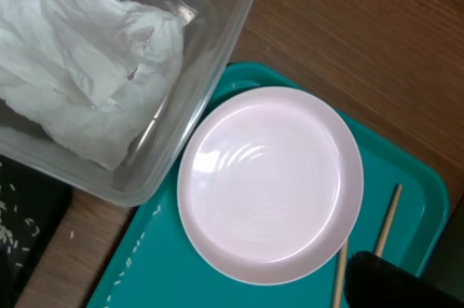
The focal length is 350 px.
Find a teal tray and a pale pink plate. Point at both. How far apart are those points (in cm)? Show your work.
Teal tray: pixel (161, 294), depth ~ 33.4 cm
Pale pink plate: pixel (271, 183), depth ~ 34.6 cm
Offset in the image plane ~ 15.0 cm
Depth offset = 34.6 - 33.4 = 1.2 cm
Straight-line distance = sqrt(offset in the image plane**2 + depth offset**2) = sqrt(15.0**2 + 1.2**2) = 15.0 cm
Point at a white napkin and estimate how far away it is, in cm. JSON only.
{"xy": [67, 50], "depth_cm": 24.9}
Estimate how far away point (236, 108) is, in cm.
32.7
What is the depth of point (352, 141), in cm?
34.7
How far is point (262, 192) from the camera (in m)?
0.34
